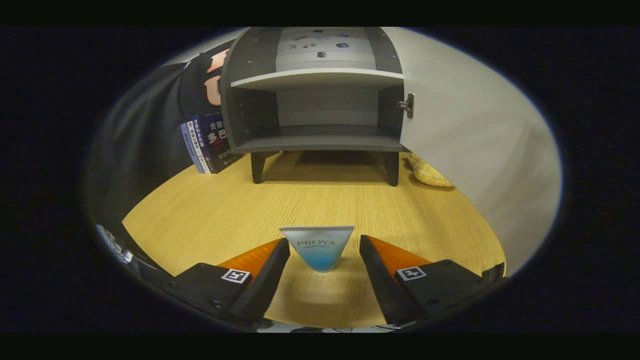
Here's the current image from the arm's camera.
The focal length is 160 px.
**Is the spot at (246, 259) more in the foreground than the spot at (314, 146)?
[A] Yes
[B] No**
A

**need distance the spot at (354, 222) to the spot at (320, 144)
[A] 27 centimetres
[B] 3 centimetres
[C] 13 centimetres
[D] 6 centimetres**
C

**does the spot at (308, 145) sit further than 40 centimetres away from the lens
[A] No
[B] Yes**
A

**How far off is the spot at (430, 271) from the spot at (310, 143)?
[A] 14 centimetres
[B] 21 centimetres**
B

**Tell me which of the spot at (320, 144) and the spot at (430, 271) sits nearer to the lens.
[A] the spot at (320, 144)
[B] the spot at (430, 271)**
B

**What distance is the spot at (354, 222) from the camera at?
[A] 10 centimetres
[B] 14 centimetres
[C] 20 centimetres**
C

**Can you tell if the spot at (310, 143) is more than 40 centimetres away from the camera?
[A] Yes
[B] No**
B

